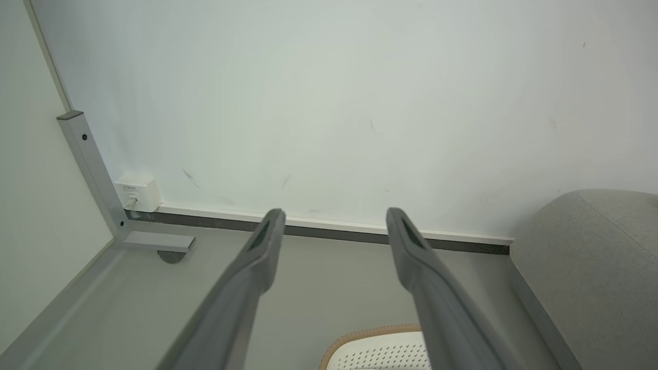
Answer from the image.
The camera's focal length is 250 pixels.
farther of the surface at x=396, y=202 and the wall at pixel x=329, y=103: the surface at x=396, y=202
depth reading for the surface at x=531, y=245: 0.59 m
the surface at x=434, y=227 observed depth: 0.78 m
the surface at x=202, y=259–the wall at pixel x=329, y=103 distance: 0.53 m
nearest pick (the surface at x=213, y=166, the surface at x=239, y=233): the surface at x=213, y=166
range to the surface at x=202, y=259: 0.68 m
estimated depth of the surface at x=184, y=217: 0.75 m
